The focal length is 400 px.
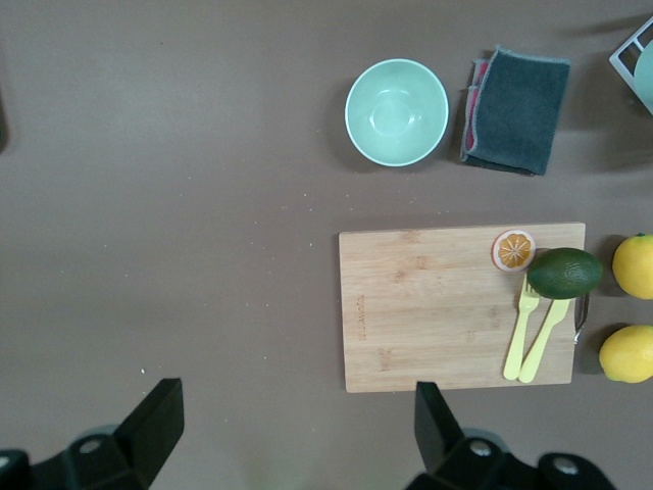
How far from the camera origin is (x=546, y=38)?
1.592ft

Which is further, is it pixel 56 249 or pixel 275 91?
pixel 56 249

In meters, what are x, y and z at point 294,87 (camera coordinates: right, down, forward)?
(-0.044, -0.204, 0.504)

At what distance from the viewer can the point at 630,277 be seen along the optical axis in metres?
0.506

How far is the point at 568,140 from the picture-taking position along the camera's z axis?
51.0cm

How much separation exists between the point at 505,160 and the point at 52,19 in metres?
0.594

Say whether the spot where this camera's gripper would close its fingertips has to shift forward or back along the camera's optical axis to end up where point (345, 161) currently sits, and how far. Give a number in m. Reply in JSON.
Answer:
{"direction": "forward", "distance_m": 0.359}

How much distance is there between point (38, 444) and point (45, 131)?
48.7 cm

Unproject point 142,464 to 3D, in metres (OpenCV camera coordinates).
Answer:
(-0.056, 0.065, 0.117)

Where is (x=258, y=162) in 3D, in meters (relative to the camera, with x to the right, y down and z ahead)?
(-0.094, -0.111, 0.525)

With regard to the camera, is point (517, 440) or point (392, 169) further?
point (517, 440)

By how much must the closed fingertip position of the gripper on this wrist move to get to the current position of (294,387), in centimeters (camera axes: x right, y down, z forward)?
(-4.1, 15.2, 42.9)

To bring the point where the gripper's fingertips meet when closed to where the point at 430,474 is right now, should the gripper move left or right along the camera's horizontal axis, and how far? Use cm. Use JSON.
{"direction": "right", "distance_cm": 3.5}

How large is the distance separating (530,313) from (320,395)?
1.060 feet

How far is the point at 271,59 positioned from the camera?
49.7cm

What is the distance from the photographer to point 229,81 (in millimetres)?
504

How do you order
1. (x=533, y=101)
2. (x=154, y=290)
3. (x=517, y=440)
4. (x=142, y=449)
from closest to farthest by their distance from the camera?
(x=142, y=449) → (x=533, y=101) → (x=154, y=290) → (x=517, y=440)

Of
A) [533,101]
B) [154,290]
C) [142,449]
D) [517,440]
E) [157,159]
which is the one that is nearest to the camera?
[142,449]

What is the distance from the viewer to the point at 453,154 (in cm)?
51.7

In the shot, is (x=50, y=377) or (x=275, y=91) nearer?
(x=275, y=91)

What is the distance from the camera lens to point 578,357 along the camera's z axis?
1.878 feet

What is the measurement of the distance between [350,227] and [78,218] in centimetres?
37.9

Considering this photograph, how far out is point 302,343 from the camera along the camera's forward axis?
0.577 metres

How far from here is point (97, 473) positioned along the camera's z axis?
0.095 metres

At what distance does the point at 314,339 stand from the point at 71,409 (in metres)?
0.400

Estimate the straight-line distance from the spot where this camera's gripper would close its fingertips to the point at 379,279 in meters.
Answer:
0.385

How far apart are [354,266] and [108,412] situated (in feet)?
1.472
